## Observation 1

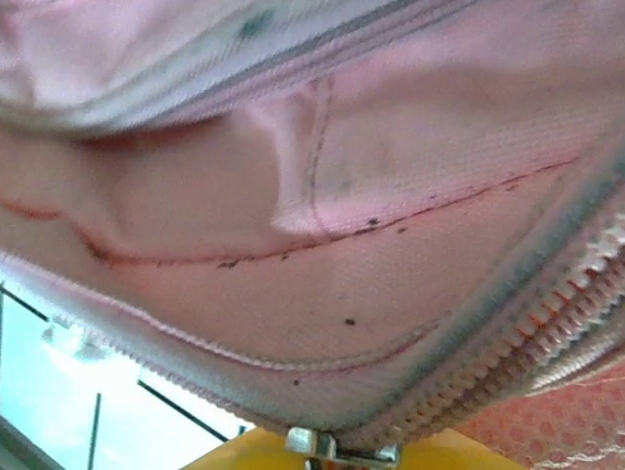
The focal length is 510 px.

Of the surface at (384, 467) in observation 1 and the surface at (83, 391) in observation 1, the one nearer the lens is the surface at (384, 467) in observation 1.
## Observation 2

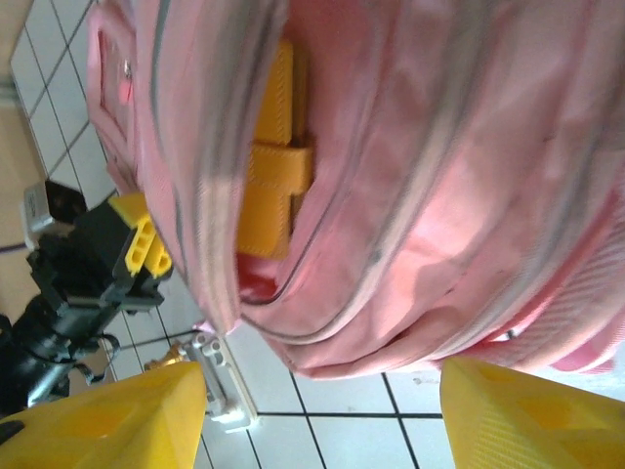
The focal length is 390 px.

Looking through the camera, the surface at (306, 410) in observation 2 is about 359 mm away.
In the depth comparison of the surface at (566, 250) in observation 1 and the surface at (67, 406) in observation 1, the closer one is the surface at (566, 250) in observation 1.
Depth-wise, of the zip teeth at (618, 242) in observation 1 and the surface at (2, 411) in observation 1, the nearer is the zip teeth at (618, 242) in observation 1.
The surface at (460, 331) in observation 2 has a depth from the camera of 170 mm.
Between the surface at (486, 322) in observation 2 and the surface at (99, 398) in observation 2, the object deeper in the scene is the surface at (486, 322) in observation 2.
